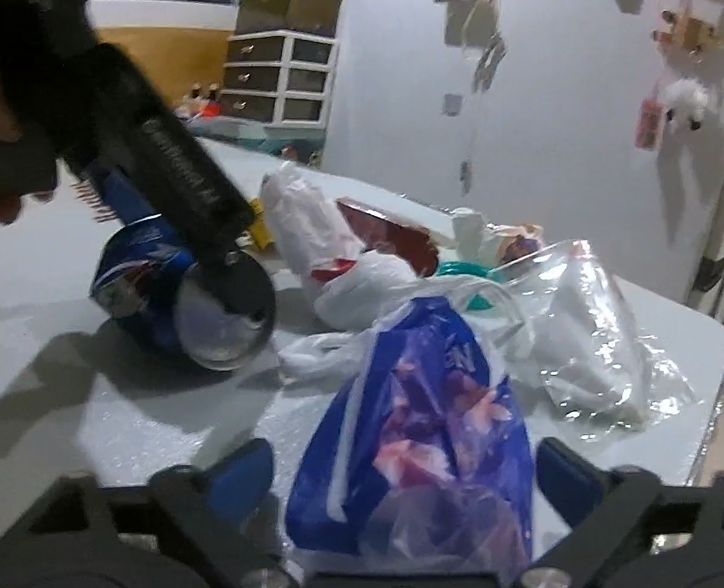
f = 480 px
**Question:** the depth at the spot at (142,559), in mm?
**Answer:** 56 mm

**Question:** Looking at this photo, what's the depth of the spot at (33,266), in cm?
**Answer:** 31.3 cm

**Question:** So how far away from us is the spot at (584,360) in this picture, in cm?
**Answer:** 21.7 cm

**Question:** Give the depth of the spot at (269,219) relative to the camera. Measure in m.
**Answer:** 0.283 m

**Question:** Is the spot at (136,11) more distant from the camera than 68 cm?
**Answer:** yes

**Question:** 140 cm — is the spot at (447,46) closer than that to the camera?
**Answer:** yes

